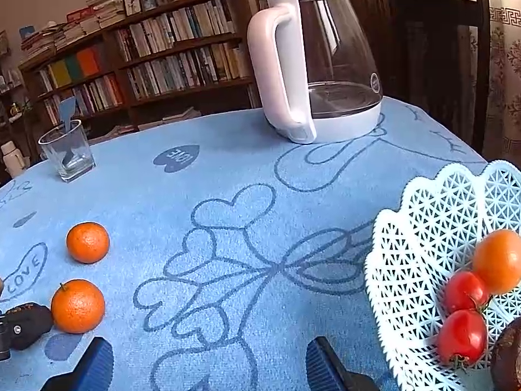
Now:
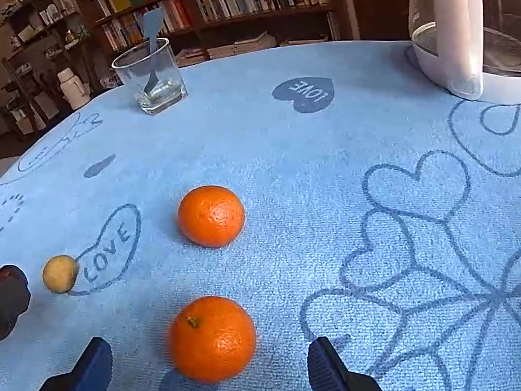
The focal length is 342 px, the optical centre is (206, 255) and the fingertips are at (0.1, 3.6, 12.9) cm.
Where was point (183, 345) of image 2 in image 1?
[56, 305]
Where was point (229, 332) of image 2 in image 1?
[85, 296]
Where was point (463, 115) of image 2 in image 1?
[292, 155]
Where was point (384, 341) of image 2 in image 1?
[184, 302]
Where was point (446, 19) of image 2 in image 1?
[265, 84]
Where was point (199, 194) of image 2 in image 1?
[78, 226]
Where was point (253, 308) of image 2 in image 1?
[107, 294]
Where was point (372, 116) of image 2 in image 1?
[218, 168]
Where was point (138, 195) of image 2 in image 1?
[48, 237]
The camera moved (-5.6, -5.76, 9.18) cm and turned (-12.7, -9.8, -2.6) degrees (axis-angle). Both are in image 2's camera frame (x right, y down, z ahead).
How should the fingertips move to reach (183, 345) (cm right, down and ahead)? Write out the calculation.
Same point in image 1: (56, 305)
Lens distortion: large, but it has little effect on this depth
Without the rotation = (56, 305) rotated by (12.7, 9.8, 2.6) degrees = (122, 223)
Shift in y = 223 − 345 = -122 px
Pixels from centre = 223 − 255 = -32 px
Depth = (focal length × move down − pixels from centre × move ahead) ÷ shift = (342 × (-5.76) − (-32) × 9.18) ÷ (-122) = (-1969.92 − (-293.76)) ÷ (-122) = -1676.16 ÷ (-122) = 13.7 cm
Right of the camera = (x − centre x) × depth ÷ focal length = (183 − 206) × 13.7 ÷ 342 = -0.9 cm
Down from the camera = (y − centre y) × depth ÷ focal length = (345 − 255) × 13.7 ÷ 342 = 3.6 cm
From the fingertips = (right, down, depth) − fingertips = (-0.9, 3.6, 13.7) − (0.1, 3.6, 12.9) = (-1.0, 0.0, 0.8) cm
Between the fingers? maybe
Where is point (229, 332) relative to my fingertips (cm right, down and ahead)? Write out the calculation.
Same point in image 1: (85, 296)
Lens distortion: small
Without the rotation = (85, 296) rotated by (12.7, 9.8, 2.6) degrees = (148, 216)
Shift in y = 216 − 332 = -116 px
Pixels from centre = 216 − 255 = -39 px
Depth = (focal length × move down − pixels from centre × move ahead) ÷ shift = (342 × (-5.76) − (-39) × 9.18) ÷ (-116) = (-1969.92 − (-358.02)) ÷ (-116) = -1611.9 ÷ (-116) = 13.9 cm
Right of the camera = (x − centre x) × depth ÷ focal length = (229 − 206) × 13.9 ÷ 342 = 0.9 cm
Down from the camera = (y − centre y) × depth ÷ focal length = (332 − 255) × 13.9 ÷ 342 = 3.1 cm
From the fingertips = (right, down, depth) − fingertips = (0.9, 3.1, 13.9) − (0.1, 3.6, 12.9) = (0.8, -0.5, 1.0) cm
Between the fingers? maybe
